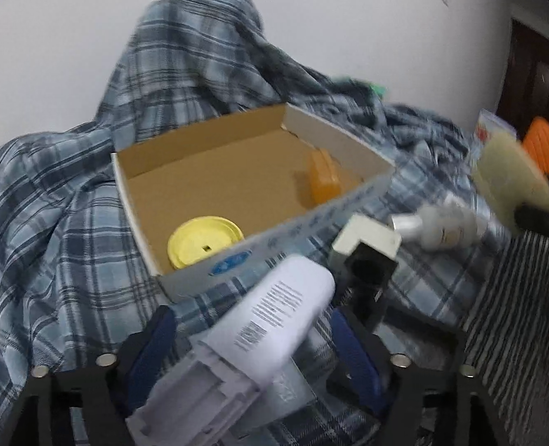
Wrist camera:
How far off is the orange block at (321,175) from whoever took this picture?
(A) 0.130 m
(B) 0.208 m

B

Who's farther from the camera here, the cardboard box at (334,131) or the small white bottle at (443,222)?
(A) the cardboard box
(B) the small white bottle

A

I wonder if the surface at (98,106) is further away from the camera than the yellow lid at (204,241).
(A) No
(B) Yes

B

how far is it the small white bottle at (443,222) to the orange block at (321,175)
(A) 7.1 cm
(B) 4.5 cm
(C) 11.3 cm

C

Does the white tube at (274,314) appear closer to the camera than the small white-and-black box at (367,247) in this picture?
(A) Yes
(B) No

A

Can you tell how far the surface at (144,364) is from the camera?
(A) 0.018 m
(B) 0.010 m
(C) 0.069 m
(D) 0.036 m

C

